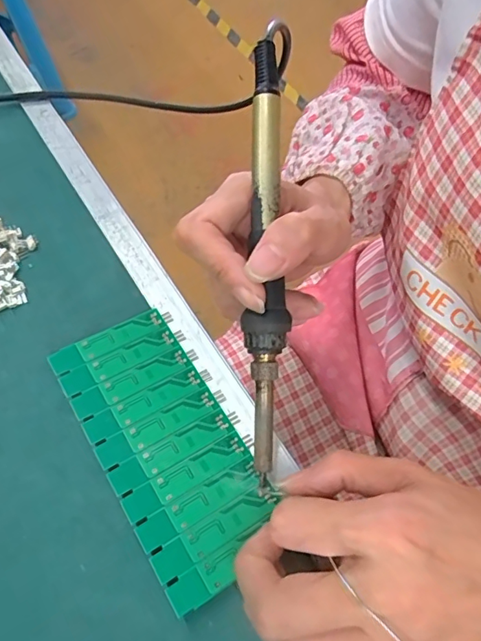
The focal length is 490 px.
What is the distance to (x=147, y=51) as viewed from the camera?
1786 millimetres

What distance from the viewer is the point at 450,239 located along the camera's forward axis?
26.4cm

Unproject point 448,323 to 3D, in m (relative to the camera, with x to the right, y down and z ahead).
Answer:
(0.125, 0.002, 0.293)

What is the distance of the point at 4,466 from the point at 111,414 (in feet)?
0.179

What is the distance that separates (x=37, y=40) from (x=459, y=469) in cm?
158.2

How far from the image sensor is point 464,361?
11.60 inches

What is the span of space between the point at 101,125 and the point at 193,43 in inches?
20.20

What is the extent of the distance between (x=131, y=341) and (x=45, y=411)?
5.5cm

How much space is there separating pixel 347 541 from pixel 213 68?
1.856 meters

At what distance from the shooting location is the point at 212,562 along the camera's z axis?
20.8 cm

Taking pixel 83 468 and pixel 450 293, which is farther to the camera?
pixel 450 293

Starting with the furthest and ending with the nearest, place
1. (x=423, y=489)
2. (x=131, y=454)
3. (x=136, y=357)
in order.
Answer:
1. (x=136, y=357)
2. (x=131, y=454)
3. (x=423, y=489)

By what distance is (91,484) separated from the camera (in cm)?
23.2

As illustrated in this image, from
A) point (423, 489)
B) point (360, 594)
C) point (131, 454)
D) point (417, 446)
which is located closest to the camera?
point (360, 594)

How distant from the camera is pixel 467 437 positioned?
339 mm

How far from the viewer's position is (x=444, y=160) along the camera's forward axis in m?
0.257

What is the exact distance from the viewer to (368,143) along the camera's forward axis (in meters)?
0.302

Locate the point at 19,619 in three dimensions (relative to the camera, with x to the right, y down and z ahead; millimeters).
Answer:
(-91, 123, 201)

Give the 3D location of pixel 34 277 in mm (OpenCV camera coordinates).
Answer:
(-121, -25, 291)

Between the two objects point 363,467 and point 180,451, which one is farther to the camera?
point 180,451

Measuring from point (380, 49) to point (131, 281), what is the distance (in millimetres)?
239

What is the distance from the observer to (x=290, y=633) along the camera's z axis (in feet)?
0.544
